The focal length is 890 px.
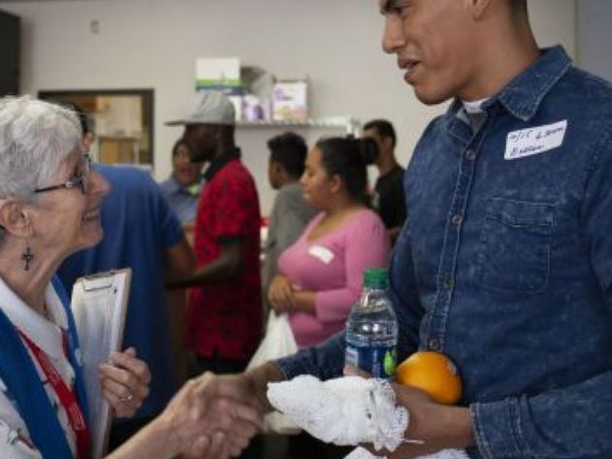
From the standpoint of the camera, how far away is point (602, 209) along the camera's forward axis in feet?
3.89

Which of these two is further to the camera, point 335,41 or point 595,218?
point 335,41

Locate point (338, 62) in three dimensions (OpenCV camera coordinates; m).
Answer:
(0.28, -1.48, 7.92)

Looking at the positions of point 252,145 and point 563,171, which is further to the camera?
point 252,145

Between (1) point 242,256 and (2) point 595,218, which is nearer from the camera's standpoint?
(2) point 595,218

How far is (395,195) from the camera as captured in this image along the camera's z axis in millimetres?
5290

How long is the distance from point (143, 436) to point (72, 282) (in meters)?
1.49

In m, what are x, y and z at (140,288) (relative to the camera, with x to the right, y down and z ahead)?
(-0.55, 0.19, 2.94)

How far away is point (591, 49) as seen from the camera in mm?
5518

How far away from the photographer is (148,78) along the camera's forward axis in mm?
8322

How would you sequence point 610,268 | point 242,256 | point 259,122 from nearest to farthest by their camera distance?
point 610,268 → point 242,256 → point 259,122

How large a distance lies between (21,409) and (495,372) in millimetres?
717

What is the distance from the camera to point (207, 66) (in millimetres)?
7805

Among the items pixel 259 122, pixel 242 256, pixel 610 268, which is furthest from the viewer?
pixel 259 122

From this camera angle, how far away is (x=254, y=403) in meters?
1.54

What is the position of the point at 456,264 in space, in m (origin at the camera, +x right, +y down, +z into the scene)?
(0.23, 0.05, 1.36)

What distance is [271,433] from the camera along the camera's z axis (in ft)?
14.2

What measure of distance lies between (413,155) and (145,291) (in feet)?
5.14

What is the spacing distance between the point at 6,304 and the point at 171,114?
6.98m

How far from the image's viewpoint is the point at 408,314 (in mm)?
1605

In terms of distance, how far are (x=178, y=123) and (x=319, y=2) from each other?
423cm

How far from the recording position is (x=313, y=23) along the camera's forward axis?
26.1ft

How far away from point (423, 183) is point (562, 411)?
47 centimetres
